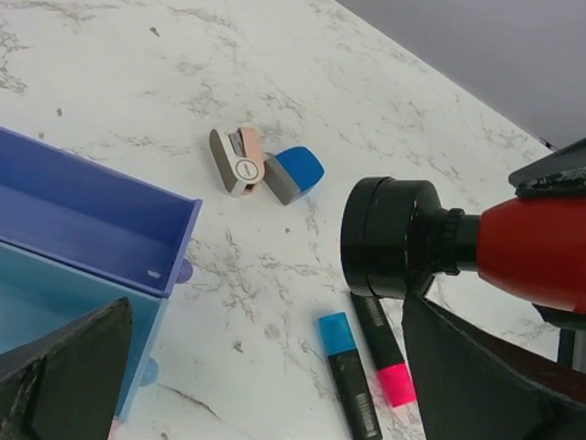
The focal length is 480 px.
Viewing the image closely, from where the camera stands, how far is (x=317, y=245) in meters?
0.44

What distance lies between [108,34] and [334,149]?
0.25 m

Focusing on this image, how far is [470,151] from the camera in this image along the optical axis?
1.935ft

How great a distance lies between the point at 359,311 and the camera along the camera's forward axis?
414mm

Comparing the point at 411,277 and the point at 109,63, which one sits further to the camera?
the point at 109,63

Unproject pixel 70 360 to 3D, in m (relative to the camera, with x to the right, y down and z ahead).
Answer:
(-0.049, 0.031, 0.101)

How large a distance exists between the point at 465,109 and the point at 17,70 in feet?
1.67

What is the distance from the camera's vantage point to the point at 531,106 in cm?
70.6

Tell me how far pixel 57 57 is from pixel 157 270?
0.731 ft

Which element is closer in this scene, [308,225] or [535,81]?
[308,225]

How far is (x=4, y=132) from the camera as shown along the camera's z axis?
29.9cm

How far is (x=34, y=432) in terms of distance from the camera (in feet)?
0.28

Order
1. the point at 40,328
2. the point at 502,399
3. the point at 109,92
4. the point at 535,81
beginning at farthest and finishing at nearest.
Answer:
1. the point at 535,81
2. the point at 109,92
3. the point at 40,328
4. the point at 502,399

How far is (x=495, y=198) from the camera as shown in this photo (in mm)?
567

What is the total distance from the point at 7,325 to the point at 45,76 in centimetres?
22.5

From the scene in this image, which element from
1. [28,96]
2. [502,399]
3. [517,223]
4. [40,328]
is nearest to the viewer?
[502,399]

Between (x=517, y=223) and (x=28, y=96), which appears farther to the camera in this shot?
(x=28, y=96)

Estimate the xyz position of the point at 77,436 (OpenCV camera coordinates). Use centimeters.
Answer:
(-5.0, 5.0, 10.4)

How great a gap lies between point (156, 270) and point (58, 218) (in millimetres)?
84

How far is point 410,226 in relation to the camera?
141 millimetres

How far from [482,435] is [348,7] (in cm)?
69.5

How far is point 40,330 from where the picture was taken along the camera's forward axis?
12.29 inches

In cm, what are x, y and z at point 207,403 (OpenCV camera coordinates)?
(-6.3, 13.4, 33.6)
